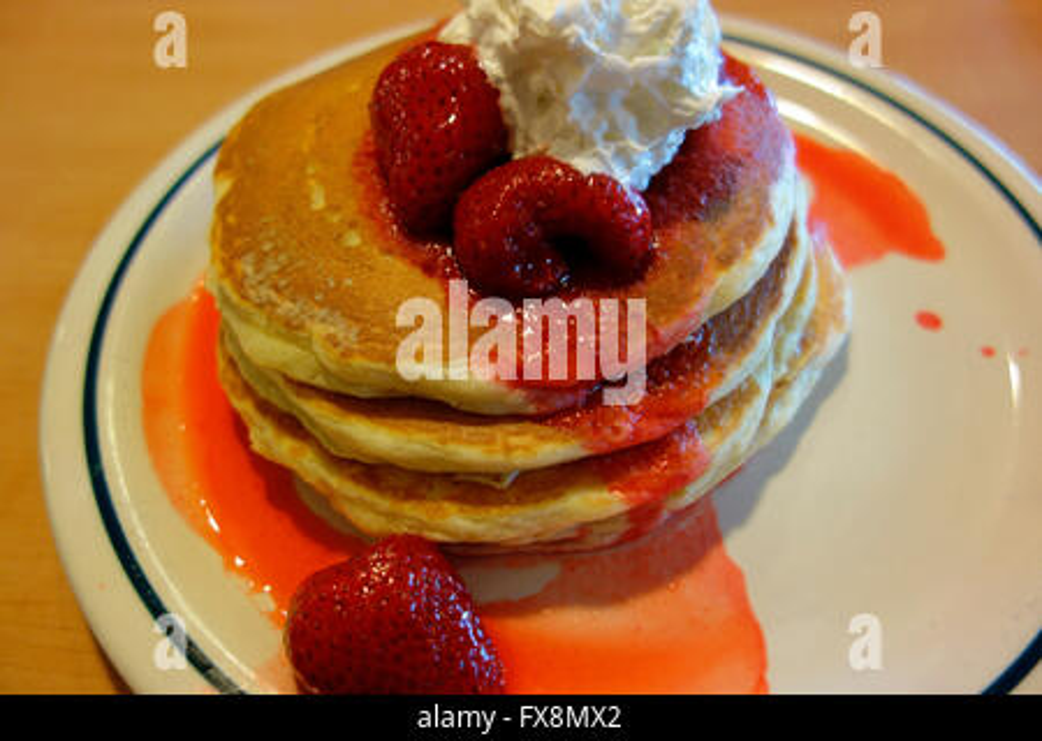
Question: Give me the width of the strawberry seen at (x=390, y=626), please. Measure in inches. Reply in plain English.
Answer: It measures about 1.5 inches.

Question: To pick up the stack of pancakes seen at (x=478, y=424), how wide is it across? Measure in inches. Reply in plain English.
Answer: roughly 4.8 inches

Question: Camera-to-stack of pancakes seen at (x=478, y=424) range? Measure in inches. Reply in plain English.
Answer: Depth: 9.4 inches.

